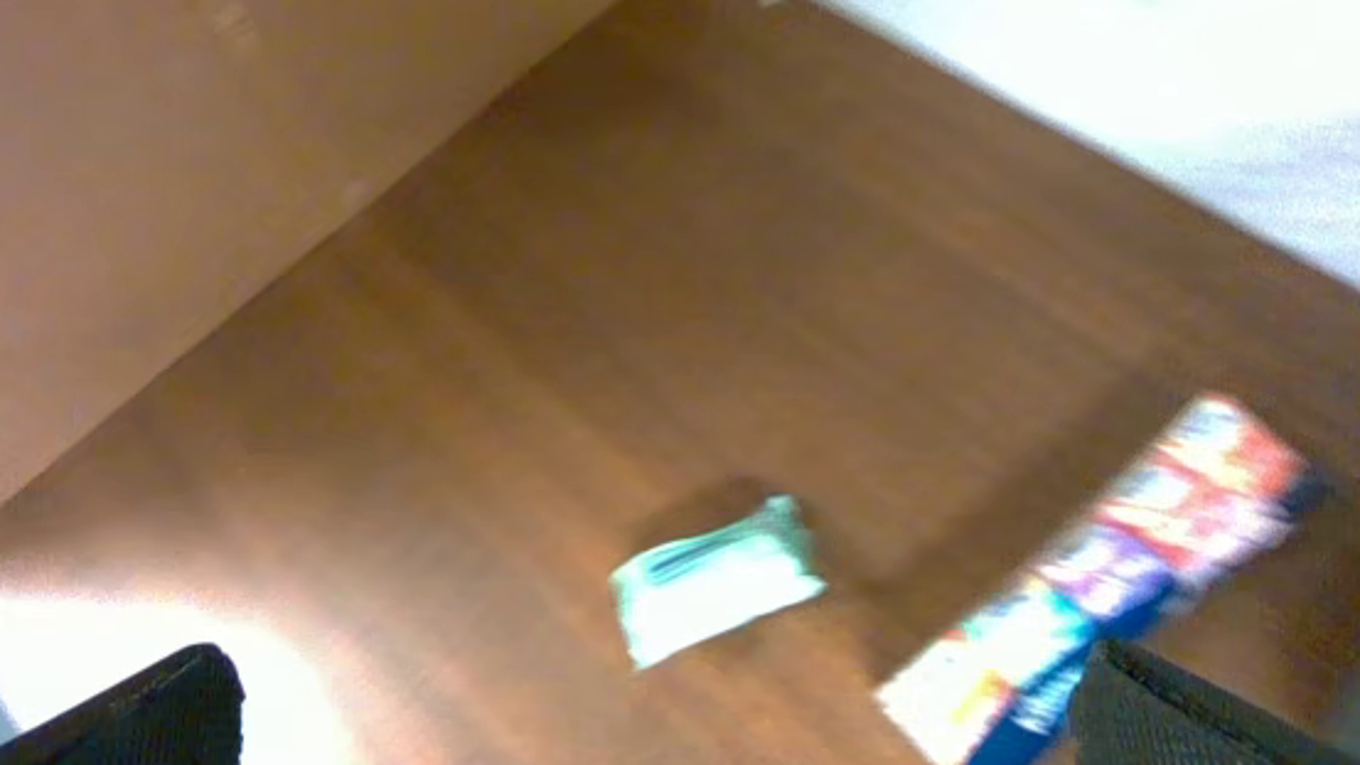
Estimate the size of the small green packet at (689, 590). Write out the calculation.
Physical size ≈ 12.0 cm
Endpoints: (621, 619), (809, 540)
Apparent size = √((809 - 621)² + (619 - 540)²) = 204 px
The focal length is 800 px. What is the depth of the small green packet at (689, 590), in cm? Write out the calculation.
Distance from the camera = focal length × physical size / apparent size = 800 × 12.0 / 204 = 47.1 cm
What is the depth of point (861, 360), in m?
0.56
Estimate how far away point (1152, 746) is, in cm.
7.9
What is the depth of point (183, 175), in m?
0.53
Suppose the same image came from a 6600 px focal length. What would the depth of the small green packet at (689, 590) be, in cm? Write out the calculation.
Distance from the camera = focal length × physical size / apparent size = 6600 × 12.0 / 204 = 388.2 cm
